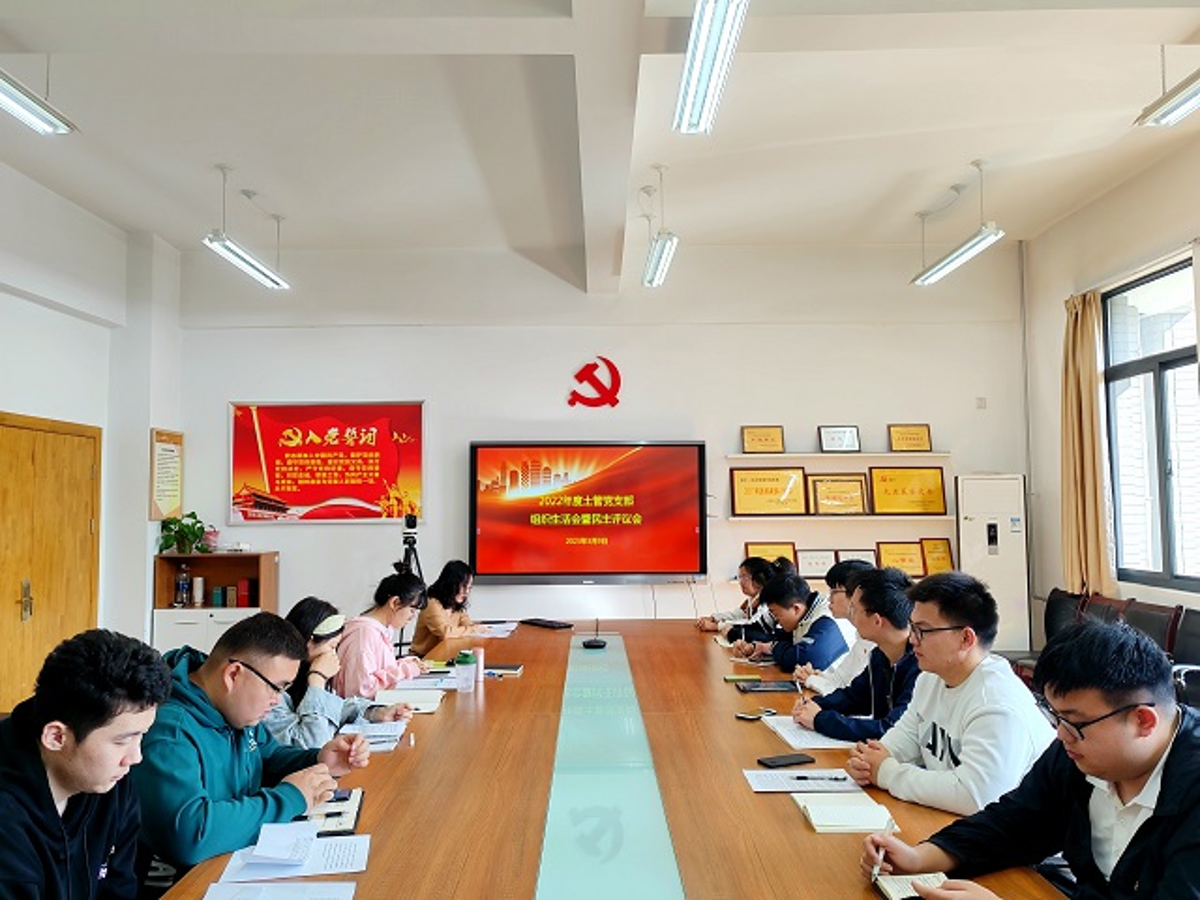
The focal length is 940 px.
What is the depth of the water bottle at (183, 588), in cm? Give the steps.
Edges: (184, 564), (182, 607)
Real span: about 31.9 cm
Span in pixels = sqrt((184 - 182)^2 + (607 - 564)^2) = 43 px
Depth = focal length * real span / span in pixels = 940 * 31.9 / 43 = 697.3 cm
